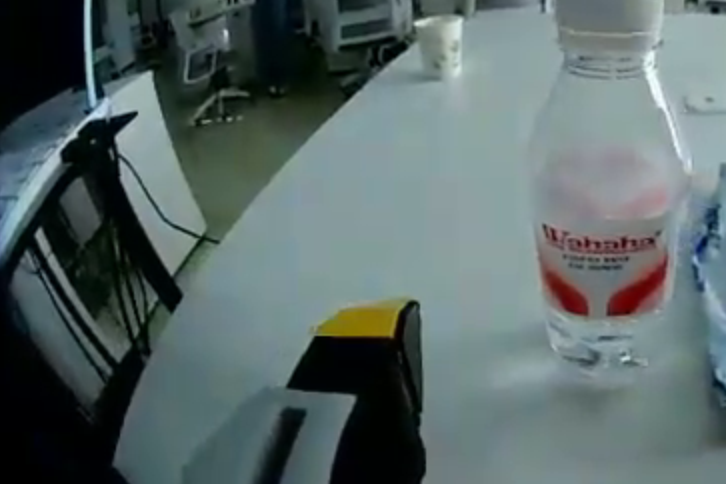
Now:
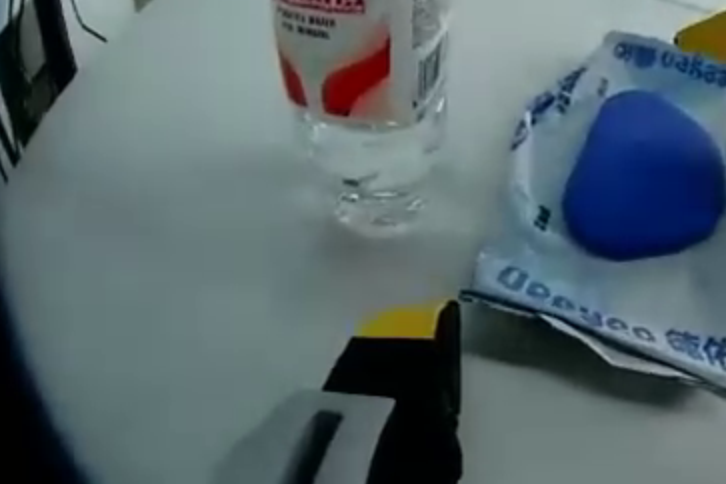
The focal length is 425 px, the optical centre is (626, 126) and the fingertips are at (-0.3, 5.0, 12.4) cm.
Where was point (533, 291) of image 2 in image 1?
out of view
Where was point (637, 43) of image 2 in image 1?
out of view
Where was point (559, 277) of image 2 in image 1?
out of view
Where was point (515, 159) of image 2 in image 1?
[706, 298]
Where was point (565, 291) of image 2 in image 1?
out of view
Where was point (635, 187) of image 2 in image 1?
out of view
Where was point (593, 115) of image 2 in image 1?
out of view
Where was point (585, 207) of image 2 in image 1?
out of view
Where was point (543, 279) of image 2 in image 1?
out of view
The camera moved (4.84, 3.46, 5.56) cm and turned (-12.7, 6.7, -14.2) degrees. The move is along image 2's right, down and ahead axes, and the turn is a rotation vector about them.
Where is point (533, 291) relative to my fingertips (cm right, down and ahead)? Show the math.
Match in image 1: out of view, so can't triangulate
Depth by eye ≈ 13.1 cm
Right of the camera ≈ -3.1 cm
Down from the camera ≈ 5.5 cm
Offset = (right, down, depth) - fingertips = (-3.1, 5.5, 13.1) - (-0.3, 5.0, 12.4) = (-2.8, 0.5, 0.7) cm
If I closed now, would that point be between the fingertips? maybe
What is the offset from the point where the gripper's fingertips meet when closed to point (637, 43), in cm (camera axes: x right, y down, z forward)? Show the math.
Match in image 1: out of view, so can't triangulate
Depth by eye ≈ 27.6 cm
Right of the camera = (x - centre x) · depth / focal length = (637 - 626) · 27.6 / 425 = 0.7 cm
Down from the camera = (y - centre y) · depth / focal length = (43 - 126) · 27.6 / 425 = -5.4 cm
Offset = (right, down, depth) - fingertips = (0.7, -5.4, 27.6) - (-0.3, 5.0, 12.4) = (1.0, -10.4, 15.2) cm
If I closed now, would that point be between the fingertips? no
